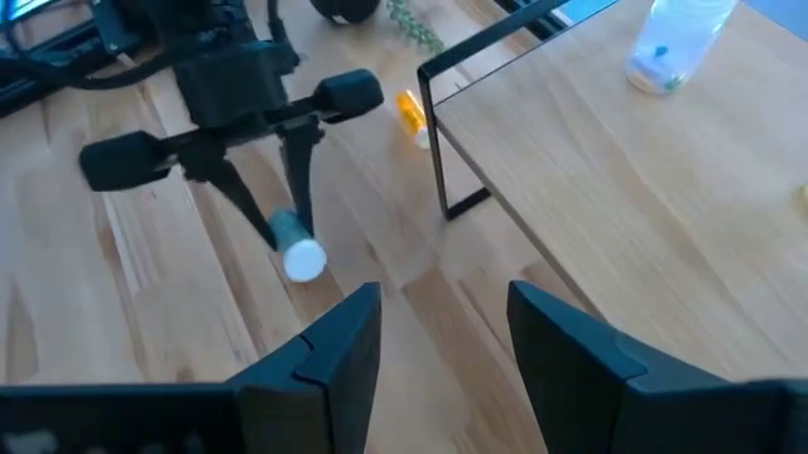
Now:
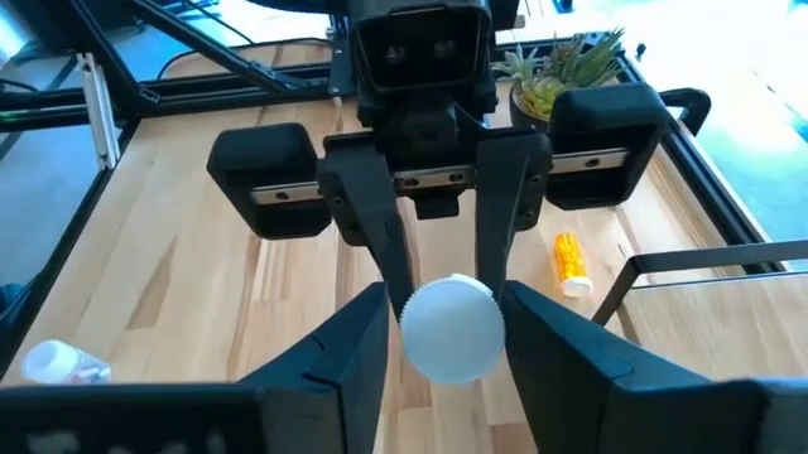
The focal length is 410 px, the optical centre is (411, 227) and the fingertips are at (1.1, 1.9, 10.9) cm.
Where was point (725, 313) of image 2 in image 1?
[523, 89]
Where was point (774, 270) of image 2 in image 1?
[555, 27]
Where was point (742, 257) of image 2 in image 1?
[517, 21]
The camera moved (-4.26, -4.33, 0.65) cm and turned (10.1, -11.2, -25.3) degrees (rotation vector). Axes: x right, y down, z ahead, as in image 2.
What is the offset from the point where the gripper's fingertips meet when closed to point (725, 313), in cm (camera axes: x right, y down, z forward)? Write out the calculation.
In image 1: (523, 89)
Lens distortion: small
With the camera's turn undone = (523, 89) rotated by (-10.1, 11.2, 25.3) degrees = (644, 237)
Disparity in x = 644 - 725 = -81 px
Pixels from centre = 644 - 411 = 233 px
Depth = (focal length · move right - pixels from centre · move ahead) / disparity = (410 · (-4.26) - 233 · 0.65) / (-81) = (-1746.6 - 151.45) / (-81) = -1898.05 / (-81) = 23.4 cm
Right of the camera ≈ 18.2 cm
Down from the camera ≈ 5.0 cm
From the fingertips = (right, down, depth) - fingertips = (18.2, 5.0, 23.4) - (1.1, 1.9, 10.9) = (17.1, 3.1, 12.5) cm
Between the fingers? no
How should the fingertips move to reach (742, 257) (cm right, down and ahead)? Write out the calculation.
In image 1: (517, 21)
Lens distortion: small
With the camera's turn undone = (517, 21) rotated by (-10.1, 11.2, 25.3) degrees = (664, 172)
Disparity in y = 172 - 257 = -85 px
Pixels from centre = 172 - 227 = -55 px
Depth = (focal length · move down - pixels from centre · move ahead) / disparity = (410 · (-4.33) - (-55) · 0.65) / (-85) = (-1775.3 - (-35.75)) / (-85) = -1739.55 / (-85) = 20.5 cm
Right of the camera ≈ 16.8 cm
Down from the camera ≈ 1.5 cm
From the fingertips = (right, down, depth) - fingertips = (16.8, 1.5, 20.5) - (1.1, 1.9, 10.9) = (15.7, -0.4, 9.6) cm
Between the fingers? no
